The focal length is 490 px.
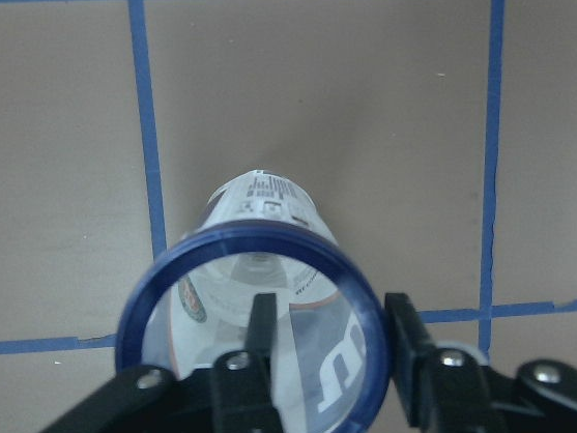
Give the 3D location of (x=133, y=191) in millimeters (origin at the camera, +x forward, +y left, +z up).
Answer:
(337, 107, 18)

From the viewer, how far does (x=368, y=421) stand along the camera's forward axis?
0.494 feet

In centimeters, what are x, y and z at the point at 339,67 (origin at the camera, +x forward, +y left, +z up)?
(32.8, -3.5, 10.2)

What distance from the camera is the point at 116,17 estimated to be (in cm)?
31.3

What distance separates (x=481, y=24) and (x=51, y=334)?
0.374 m

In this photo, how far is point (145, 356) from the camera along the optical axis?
14.8cm

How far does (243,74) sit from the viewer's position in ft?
1.066

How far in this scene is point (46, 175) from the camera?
33.1 centimetres

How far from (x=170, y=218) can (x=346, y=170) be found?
0.421 feet

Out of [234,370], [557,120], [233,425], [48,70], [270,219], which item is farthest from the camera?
[557,120]

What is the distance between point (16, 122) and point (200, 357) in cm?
23.8

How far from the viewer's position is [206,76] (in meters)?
0.324

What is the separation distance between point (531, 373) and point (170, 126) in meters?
0.277

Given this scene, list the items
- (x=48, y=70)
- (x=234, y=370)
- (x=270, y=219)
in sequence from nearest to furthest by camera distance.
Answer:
(x=234, y=370) → (x=270, y=219) → (x=48, y=70)

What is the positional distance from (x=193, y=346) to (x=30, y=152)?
222mm

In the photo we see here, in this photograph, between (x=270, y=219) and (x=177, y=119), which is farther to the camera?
(x=177, y=119)

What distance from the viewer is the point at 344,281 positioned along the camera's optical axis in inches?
5.56

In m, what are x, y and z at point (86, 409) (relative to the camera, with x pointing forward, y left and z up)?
(0.097, 0.040, -0.038)

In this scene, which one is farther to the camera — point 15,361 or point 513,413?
point 15,361

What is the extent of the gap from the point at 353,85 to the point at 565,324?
0.821 ft

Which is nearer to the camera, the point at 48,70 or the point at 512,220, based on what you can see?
the point at 48,70

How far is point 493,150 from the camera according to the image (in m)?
0.346

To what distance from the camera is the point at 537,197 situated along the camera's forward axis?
35.5 centimetres
